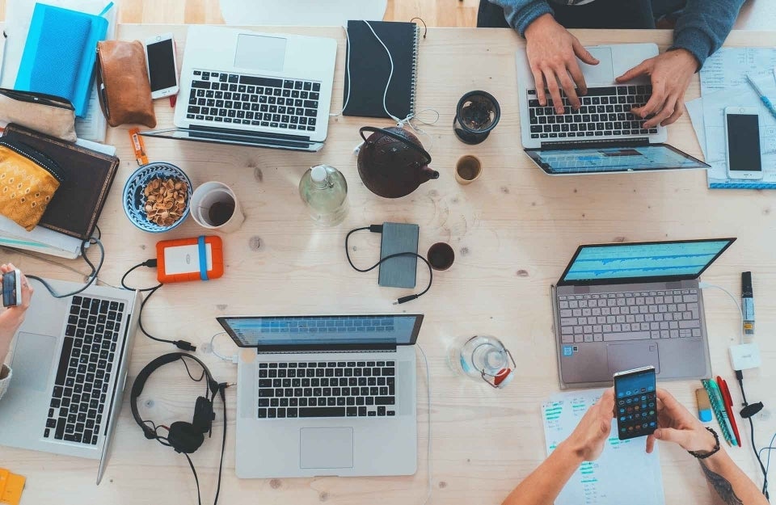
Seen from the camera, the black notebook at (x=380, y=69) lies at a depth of 1.177 metres.
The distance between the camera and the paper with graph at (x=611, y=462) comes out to 1.070 metres.
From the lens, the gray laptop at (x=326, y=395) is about 1.070 metres away.
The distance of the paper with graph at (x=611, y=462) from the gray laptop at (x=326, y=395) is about 0.563 metres.
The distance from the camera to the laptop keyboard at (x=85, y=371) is 1.042 metres.
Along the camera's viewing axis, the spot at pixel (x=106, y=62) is 1.093 metres out.
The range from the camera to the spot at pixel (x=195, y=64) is 1.131 metres.
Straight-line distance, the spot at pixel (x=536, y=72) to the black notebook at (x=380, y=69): 0.323 metres.
